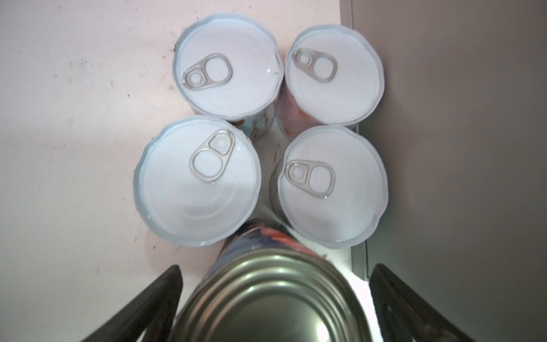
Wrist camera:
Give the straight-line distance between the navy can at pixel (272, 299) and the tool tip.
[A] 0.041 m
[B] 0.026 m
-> B
